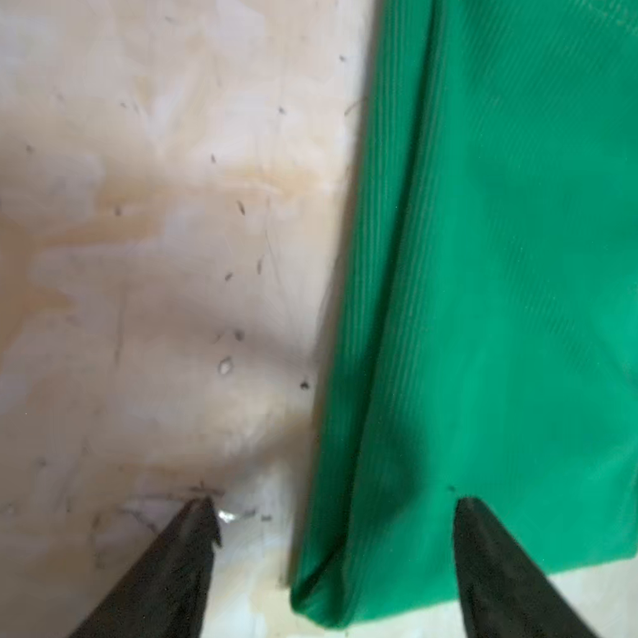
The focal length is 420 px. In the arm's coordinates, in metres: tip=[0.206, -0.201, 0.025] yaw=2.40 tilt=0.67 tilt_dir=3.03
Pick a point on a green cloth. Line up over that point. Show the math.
Green cloth: at (595, 99)
Where the gripper would land: (288, 487)
Gap right in the picture: about 0.076 m
Gap up in the picture: about 0.095 m
Picture right, in the arm's axes = (cos(yaw), sin(yaw)) = (cos(2.40), sin(2.40)) = (-0.737, 0.675)
Picture up, in the arm's axes = (-sin(yaw), cos(yaw)) = (-0.675, -0.737)
Move = gap right * picture right + gap up * picture up = 0.076 * (-0.737, 0.675) + 0.095 * (-0.675, -0.737) = (-0.120, -0.019) m
Target = tip + move = (0.206, -0.201) + (-0.120, -0.019) = (0.086, -0.220) m
Distance to move = sqrt((-0.120)^2 + (-0.019)^2) = 0.121 m
Lined up before the move (within 0.02 m)? 0.121 >= 0.02, so no
